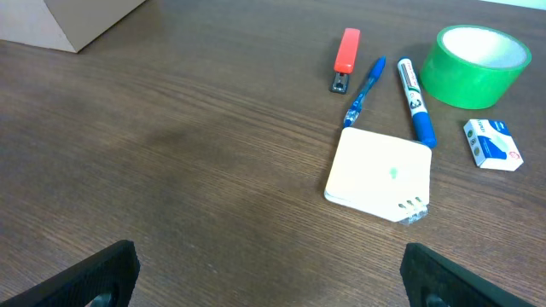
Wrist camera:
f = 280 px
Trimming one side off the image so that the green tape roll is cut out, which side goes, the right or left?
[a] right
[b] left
a

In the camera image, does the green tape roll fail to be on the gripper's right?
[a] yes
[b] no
b

